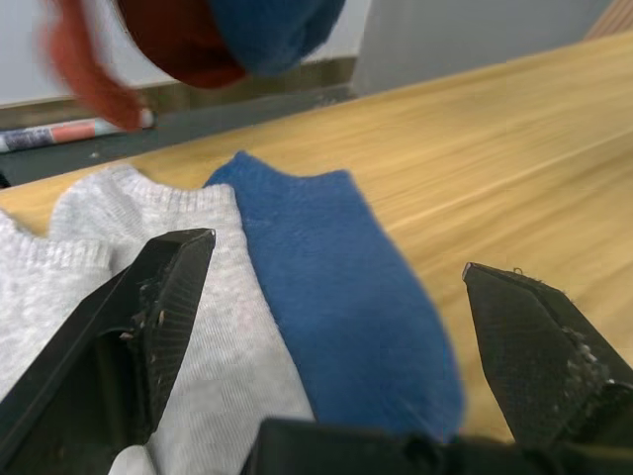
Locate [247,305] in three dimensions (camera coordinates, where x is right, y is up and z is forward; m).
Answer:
(-0.028, -0.029, 0.168)

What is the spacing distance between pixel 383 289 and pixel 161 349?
4.87 inches

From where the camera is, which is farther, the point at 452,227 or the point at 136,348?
the point at 452,227

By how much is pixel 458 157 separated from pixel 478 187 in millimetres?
25

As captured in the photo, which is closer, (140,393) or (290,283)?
(140,393)

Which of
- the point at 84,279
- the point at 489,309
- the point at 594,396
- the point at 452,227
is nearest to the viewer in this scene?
the point at 594,396

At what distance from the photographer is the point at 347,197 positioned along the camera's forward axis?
20.7 centimetres

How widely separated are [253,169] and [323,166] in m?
0.041

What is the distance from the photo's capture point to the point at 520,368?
80mm

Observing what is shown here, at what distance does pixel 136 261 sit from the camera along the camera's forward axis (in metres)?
0.076

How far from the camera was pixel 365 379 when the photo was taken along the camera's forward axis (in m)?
0.157

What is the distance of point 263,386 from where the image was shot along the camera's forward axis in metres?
0.151

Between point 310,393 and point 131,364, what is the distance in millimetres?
102

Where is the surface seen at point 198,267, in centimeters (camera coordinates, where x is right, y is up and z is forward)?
(-2.7, -0.7, 9.2)

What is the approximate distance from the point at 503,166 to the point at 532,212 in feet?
0.117

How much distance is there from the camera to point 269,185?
20.5 centimetres

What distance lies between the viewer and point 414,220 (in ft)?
0.690

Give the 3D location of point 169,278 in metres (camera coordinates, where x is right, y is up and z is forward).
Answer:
(-0.027, -0.008, 0.073)

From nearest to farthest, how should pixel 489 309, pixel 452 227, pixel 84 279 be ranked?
pixel 489 309 < pixel 84 279 < pixel 452 227

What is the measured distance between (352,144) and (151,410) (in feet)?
0.647

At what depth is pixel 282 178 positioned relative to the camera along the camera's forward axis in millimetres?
209

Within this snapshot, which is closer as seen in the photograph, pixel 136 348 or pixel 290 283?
pixel 136 348

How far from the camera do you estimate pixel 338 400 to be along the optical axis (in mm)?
152
